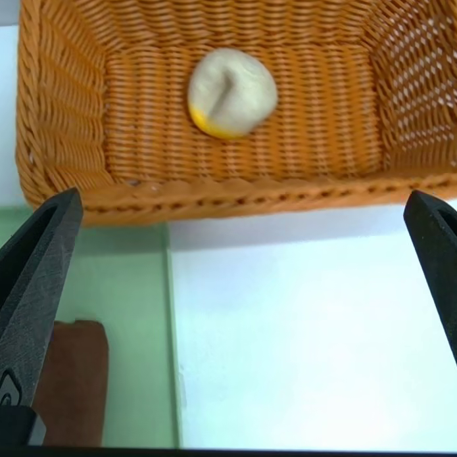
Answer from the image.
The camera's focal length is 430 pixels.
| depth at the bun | 30.7 cm |
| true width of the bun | 6.5 cm |
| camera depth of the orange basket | 28.8 cm |
